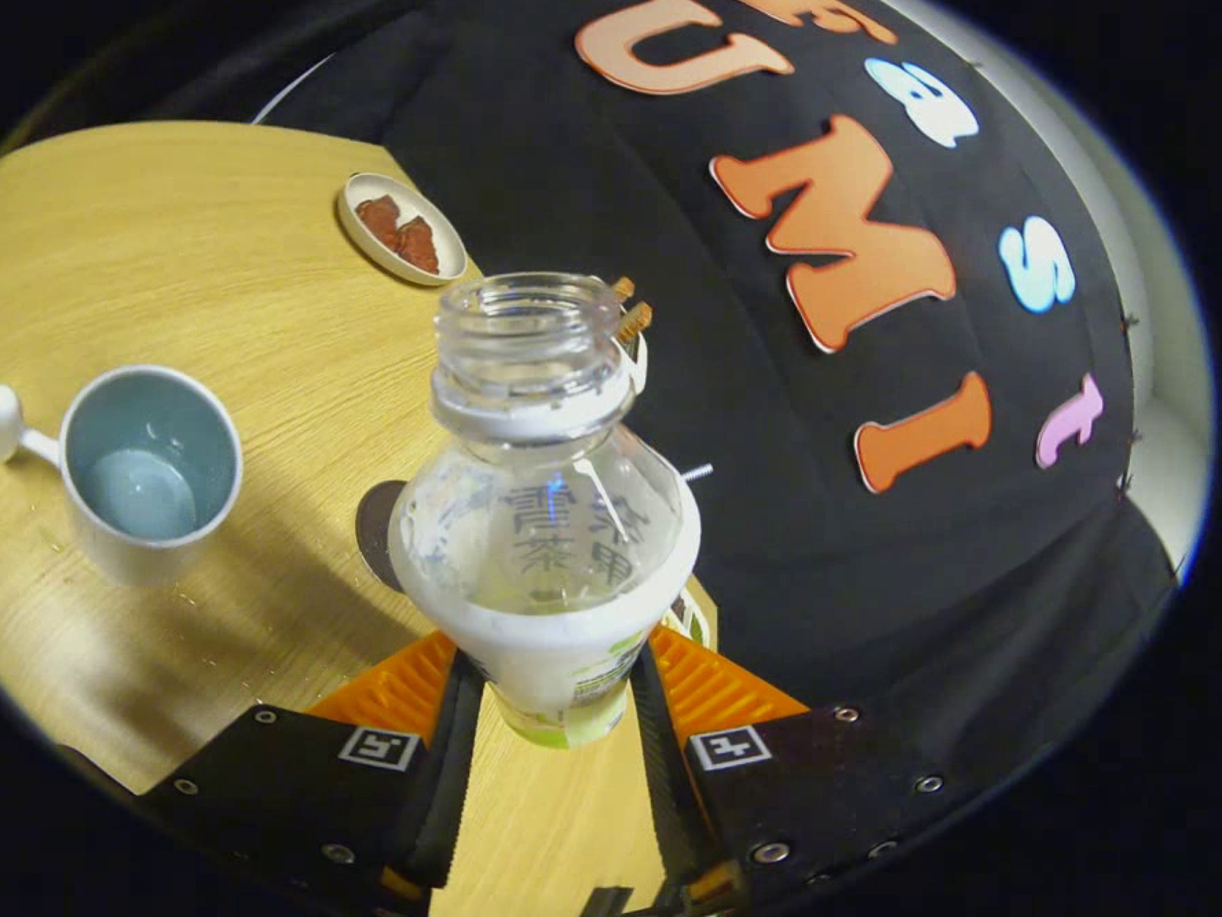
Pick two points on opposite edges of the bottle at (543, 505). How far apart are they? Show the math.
True size ≈ 5.9 cm
Edge pixels: (416, 476), (699, 542)
Apparent size = √((699 − 416)² + (542 − 476)²) = 291 px
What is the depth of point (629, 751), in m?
0.354
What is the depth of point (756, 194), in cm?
49.8
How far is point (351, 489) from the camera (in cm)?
27.7
